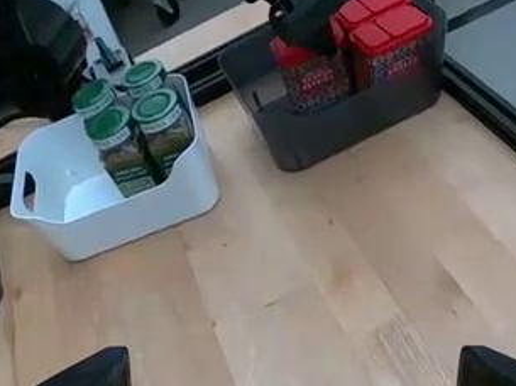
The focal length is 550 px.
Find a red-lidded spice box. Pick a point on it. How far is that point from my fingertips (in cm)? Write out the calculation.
Where the fingertips would meet: pixel (293, 364), depth: about 10.9 cm
Red-lidded spice box: pixel (388, 36), depth: about 48.0 cm
Forward = object depth - fingertip depth = 48.0 - 10.9 = 37.1 cm
Right of the fingertips: about 12.1 cm
Down from the fingertips: about -22.6 cm
Straight-line distance = sqrt(forward^2 + right^2 + down^2) = sqrt(37.1^2 + 12.1^2 + (-22.6)^2) = 45.1 cm
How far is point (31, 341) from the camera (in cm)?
52.5
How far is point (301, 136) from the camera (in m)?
0.518
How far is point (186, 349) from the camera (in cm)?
46.0
